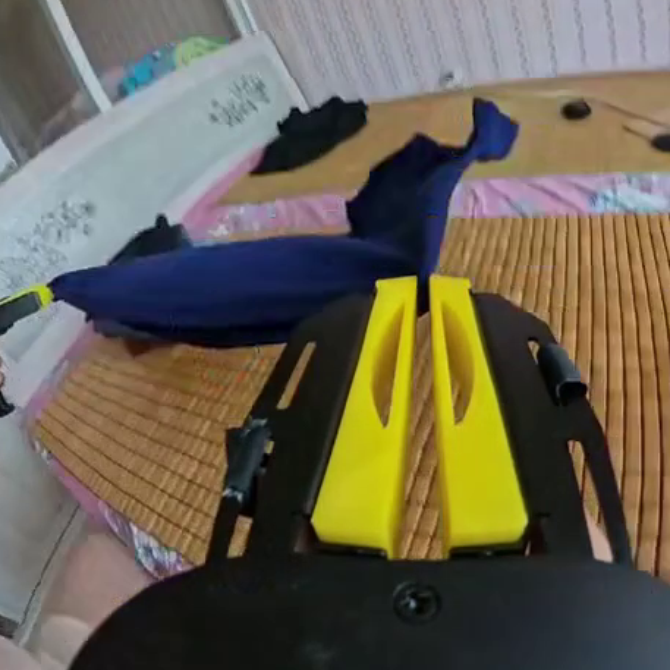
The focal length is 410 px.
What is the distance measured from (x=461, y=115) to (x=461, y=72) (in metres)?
0.414

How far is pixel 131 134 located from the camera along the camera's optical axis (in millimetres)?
1360

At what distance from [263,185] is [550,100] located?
3.766ft

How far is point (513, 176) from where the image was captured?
90.3 cm

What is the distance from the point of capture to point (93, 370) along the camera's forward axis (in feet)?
3.349

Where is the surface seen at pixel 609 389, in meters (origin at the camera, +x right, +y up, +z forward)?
(0.346, -0.080, 0.447)

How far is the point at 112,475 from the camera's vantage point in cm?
71.3

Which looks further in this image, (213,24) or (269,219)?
(213,24)

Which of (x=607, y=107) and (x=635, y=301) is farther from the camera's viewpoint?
(x=607, y=107)

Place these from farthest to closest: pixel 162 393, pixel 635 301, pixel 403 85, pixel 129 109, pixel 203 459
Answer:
pixel 403 85, pixel 129 109, pixel 162 393, pixel 203 459, pixel 635 301

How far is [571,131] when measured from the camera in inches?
38.15

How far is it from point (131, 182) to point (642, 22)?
214.8cm

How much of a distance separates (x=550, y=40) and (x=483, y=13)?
0.318 meters

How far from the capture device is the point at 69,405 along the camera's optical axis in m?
0.954

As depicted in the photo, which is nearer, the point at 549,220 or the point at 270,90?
the point at 549,220

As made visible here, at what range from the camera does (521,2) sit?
120.6 centimetres

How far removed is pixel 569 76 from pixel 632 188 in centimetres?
104.0

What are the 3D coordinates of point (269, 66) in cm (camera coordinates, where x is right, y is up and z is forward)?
(-39.1, 133.4, 180.8)

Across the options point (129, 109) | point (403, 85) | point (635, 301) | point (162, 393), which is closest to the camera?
point (635, 301)

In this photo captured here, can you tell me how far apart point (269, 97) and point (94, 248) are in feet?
3.717

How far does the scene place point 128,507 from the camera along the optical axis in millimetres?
641

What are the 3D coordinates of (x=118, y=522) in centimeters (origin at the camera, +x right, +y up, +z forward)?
(-38.1, -32.4, 63.4)

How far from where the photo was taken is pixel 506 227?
30.19 inches
